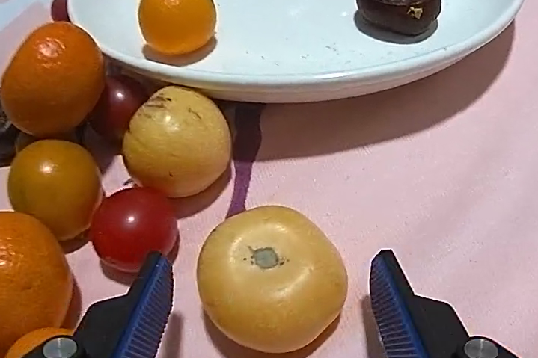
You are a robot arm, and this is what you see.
Q: Which side of the cherry tomato near (135, 223), right or left from the camera's view, is farther from the smooth yellow fruit near (271, 281) for a hand to reach in?
A: left
Q: In a mirror-image copy of this picture, where would the smooth yellow fruit near (271, 281) be relative to the cherry tomato near (135, 223): right or left?
A: left
